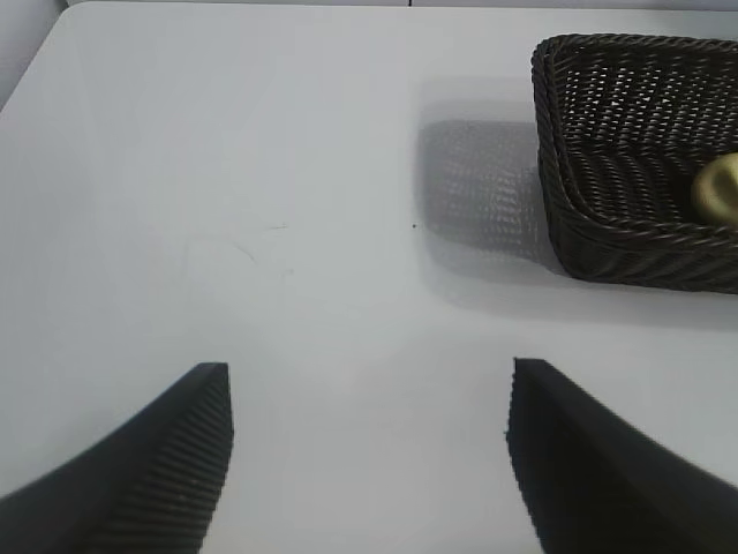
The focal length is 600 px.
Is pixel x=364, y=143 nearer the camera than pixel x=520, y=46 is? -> Yep
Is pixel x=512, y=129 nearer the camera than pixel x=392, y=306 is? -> Nope
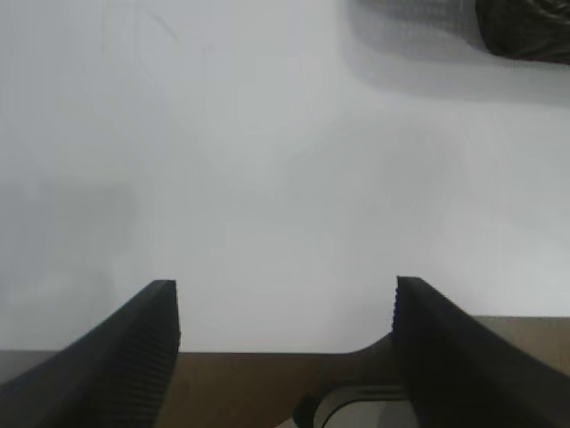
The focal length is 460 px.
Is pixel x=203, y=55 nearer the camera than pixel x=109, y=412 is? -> Nope
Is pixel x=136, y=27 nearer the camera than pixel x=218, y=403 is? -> Nope
